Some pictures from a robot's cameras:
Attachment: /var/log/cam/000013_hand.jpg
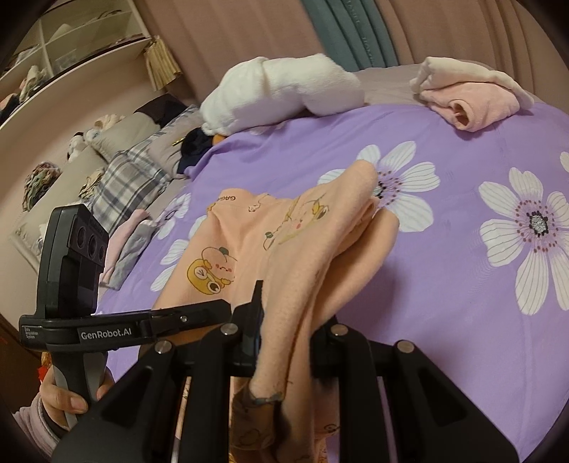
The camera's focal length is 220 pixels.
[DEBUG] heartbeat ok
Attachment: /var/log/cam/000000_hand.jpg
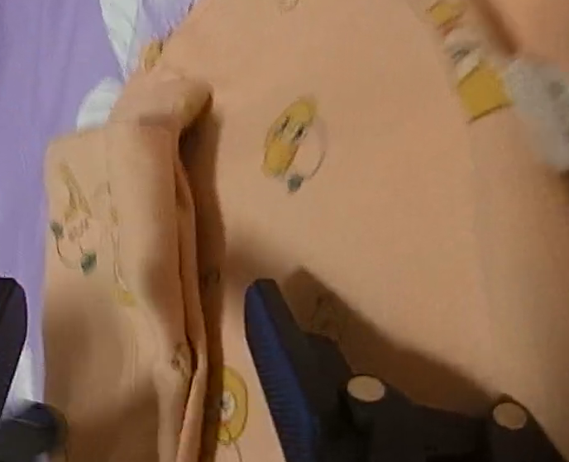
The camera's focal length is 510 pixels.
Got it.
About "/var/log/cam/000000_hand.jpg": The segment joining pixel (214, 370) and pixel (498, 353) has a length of 9.5 centimeters.
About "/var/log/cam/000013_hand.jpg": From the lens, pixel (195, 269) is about 16.3 centimeters away.
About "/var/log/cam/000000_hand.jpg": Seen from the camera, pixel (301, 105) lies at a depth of 15.0 centimeters.
